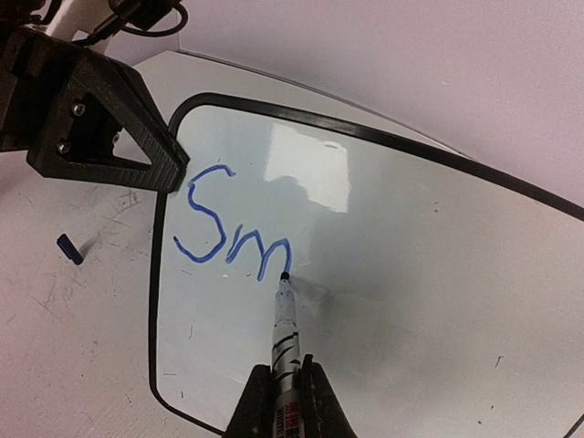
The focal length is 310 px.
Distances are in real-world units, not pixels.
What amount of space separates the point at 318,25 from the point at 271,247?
0.50m

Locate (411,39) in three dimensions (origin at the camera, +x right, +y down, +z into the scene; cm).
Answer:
(20.1, -28.9, 42.0)

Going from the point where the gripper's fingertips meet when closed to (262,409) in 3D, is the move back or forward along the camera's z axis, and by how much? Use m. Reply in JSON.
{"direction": "back", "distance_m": 0.021}

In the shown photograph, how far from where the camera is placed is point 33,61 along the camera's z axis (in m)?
0.10

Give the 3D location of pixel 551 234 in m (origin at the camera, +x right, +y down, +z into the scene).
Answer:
(0.120, 0.006, 0.107)

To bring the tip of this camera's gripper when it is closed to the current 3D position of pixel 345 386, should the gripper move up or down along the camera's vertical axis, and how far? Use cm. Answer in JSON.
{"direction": "down", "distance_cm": 3.7}

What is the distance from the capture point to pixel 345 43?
48.7cm

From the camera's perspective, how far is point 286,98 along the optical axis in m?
0.52

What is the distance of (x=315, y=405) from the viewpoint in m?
0.07

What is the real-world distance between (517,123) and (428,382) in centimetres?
46.6

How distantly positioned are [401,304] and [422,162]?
0.06 meters

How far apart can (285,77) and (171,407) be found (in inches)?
23.77

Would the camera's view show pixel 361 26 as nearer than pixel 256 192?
No

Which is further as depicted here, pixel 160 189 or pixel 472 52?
pixel 472 52

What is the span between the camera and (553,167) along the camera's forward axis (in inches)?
15.52

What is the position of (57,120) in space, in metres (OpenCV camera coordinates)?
(-0.113, -0.049, 0.122)

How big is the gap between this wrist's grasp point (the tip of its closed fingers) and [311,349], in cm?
5.9

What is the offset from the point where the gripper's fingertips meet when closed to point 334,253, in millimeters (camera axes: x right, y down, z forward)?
(19, -37, 42)

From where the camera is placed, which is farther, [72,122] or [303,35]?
[303,35]

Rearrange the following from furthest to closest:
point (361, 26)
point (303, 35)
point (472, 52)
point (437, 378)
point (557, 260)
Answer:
point (303, 35), point (361, 26), point (472, 52), point (437, 378), point (557, 260)

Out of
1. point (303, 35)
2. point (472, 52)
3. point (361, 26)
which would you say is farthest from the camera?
point (303, 35)

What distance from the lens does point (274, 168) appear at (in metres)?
0.13

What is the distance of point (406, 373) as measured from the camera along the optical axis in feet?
0.45

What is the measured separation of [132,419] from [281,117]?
0.811 feet

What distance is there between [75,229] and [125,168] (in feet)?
0.79

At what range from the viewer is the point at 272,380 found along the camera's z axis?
0.291ft

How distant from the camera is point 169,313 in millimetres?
166
